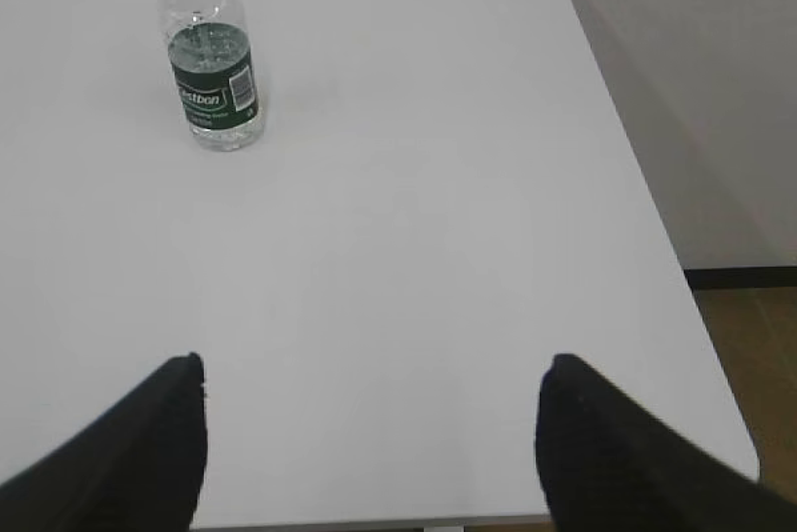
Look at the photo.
Operator: need to line the fingers up with the bottle, which way, left or right?
Robot: Left.
Operator: How far must I push the gripper forward so the fingertips line up with the bottle?
Robot: 0.370 meters.
